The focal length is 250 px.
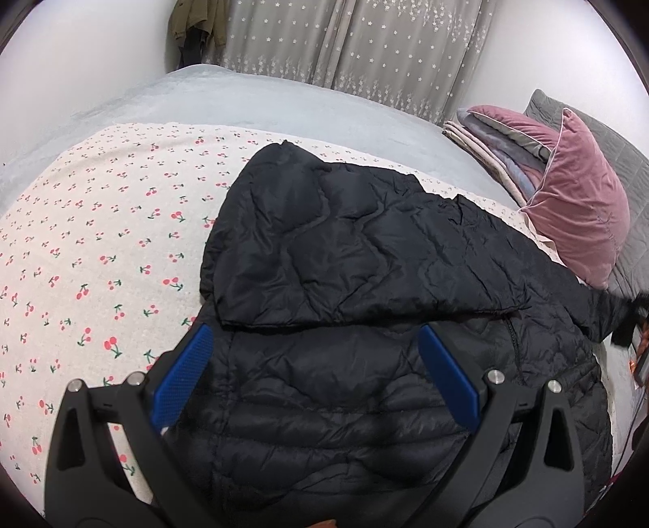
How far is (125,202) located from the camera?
21.3cm

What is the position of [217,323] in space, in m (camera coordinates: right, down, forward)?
(-0.061, 0.037, 0.141)

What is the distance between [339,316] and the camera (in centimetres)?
15.4

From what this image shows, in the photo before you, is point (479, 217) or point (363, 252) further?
point (479, 217)

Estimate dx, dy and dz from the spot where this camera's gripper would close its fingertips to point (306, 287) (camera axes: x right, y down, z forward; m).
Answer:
(-0.007, -0.019, 0.031)

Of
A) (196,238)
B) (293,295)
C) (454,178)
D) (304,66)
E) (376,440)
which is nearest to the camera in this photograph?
(376,440)

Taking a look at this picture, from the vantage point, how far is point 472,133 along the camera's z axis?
90.1 centimetres

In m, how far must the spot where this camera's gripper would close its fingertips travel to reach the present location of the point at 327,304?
0.027

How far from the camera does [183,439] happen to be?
0.093m

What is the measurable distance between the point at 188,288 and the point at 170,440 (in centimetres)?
11.3

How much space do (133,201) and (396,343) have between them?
29.1 centimetres

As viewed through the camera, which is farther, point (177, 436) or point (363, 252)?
point (363, 252)

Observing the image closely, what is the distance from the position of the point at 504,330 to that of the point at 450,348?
175 mm

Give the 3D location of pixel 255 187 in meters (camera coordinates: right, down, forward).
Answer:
(-0.053, -0.065, 0.206)

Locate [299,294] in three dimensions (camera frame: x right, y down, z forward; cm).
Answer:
(-1.1, 2.0, 15.8)

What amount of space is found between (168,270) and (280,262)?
9.6 cm

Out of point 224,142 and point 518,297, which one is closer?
point 518,297

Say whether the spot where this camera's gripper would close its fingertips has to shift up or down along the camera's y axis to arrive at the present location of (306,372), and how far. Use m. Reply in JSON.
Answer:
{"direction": "down", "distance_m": 0.026}

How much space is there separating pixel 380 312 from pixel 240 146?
330 millimetres

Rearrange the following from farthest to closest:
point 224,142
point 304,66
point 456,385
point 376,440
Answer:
point 304,66, point 224,142, point 376,440, point 456,385

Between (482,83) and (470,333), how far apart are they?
2287 mm

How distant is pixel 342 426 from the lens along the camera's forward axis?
115 mm

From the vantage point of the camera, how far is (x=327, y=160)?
1.271 feet

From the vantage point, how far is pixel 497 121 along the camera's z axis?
2.284ft

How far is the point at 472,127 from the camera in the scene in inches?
34.96

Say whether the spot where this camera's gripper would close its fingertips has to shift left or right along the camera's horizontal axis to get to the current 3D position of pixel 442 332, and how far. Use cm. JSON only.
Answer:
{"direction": "right", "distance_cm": 5.5}

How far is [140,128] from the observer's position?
0.347 m
